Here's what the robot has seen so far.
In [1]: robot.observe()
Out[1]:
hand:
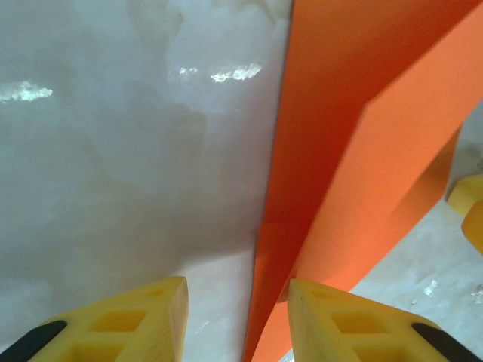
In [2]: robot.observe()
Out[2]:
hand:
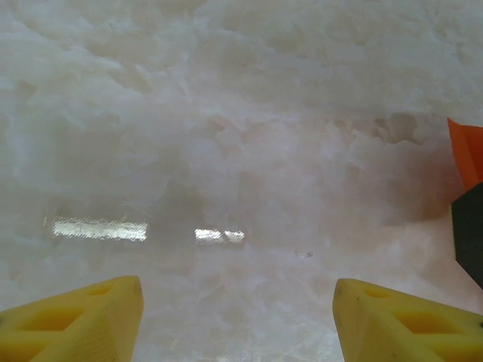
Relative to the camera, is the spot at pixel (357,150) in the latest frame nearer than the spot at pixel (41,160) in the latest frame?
No
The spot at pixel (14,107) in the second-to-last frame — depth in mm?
The spot at pixel (14,107) in the second-to-last frame sits about 68 millimetres away.
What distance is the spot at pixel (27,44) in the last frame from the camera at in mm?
I'd say 188 millimetres.
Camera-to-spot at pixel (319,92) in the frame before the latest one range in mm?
Roughly 84 millimetres.
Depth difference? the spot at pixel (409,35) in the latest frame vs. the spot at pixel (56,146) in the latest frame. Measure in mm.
Something like 72 millimetres.
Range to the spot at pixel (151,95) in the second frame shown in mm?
Approximately 199 millimetres.
